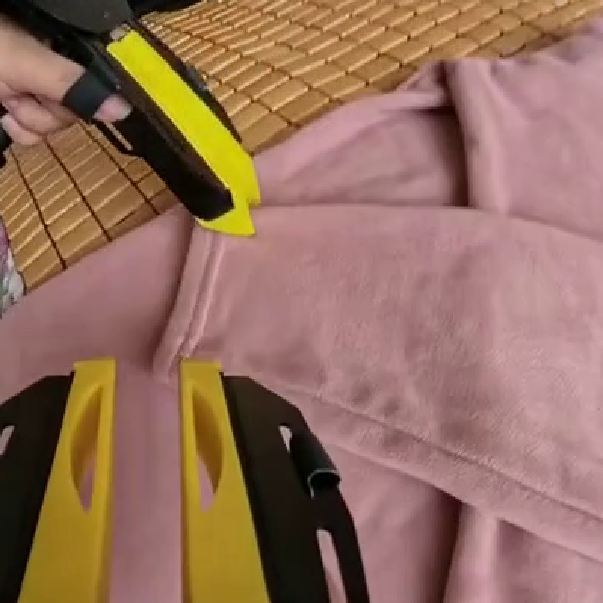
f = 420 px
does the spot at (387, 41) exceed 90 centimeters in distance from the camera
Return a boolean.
false

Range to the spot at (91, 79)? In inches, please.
6.4 inches

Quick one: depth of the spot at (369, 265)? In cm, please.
22.3 centimeters

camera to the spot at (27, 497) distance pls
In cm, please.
6.0 centimeters

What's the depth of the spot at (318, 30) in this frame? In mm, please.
399 millimeters

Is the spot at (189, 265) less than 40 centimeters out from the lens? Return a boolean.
true

